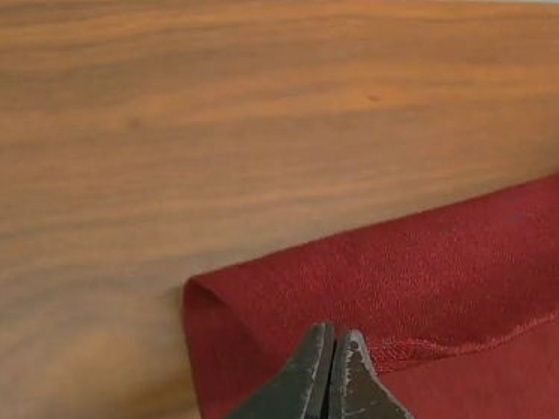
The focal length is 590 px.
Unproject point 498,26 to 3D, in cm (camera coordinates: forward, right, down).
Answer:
(33.1, 12.7, -10.7)

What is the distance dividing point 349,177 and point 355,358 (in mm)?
167

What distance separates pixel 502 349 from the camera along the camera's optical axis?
0.888 feet

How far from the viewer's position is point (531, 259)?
25.4cm

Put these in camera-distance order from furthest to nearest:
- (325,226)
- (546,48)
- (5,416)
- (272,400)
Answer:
(546,48) > (325,226) > (5,416) > (272,400)

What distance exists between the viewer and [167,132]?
0.26 meters

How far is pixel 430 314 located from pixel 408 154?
0.09 meters

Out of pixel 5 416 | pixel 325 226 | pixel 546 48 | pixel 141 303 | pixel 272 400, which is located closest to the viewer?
pixel 272 400

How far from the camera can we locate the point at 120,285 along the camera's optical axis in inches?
9.32

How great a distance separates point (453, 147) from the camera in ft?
0.98

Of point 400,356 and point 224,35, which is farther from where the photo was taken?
point 224,35

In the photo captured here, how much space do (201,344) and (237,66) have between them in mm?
127

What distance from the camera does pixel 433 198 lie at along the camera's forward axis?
0.937 feet

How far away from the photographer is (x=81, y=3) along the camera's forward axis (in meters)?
0.27

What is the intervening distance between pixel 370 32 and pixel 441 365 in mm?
172

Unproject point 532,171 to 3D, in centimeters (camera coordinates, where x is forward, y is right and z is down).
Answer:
(30.7, 13.9, -2.1)

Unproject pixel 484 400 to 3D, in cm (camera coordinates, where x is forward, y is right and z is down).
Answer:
(25.9, 9.6, 9.0)

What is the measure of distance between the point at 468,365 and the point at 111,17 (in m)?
0.22

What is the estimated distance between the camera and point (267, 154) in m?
0.27

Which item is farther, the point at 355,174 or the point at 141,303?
the point at 355,174

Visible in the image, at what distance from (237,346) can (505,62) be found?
222 mm

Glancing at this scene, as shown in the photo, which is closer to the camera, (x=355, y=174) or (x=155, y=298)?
(x=155, y=298)

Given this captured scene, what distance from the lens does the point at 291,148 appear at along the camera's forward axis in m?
0.27
